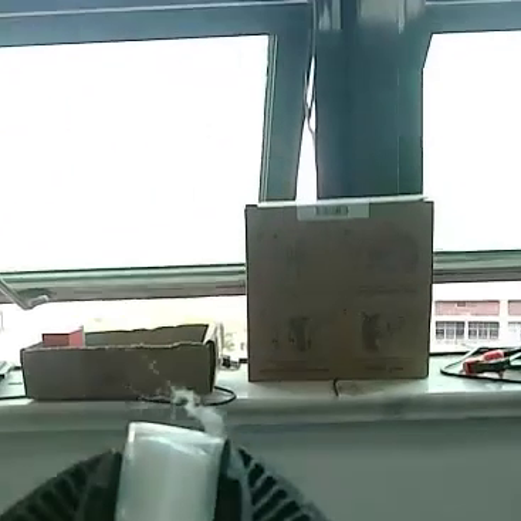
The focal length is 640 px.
Q1. Please work out how wide the cardboard box at (338, 270) is. [centimeters]
A1. Roughly 17.7 cm.

Q2. Give me the range from the camera to the cardboard box at (338, 270). [centimeters]
A2. Maybe 63.1 cm.

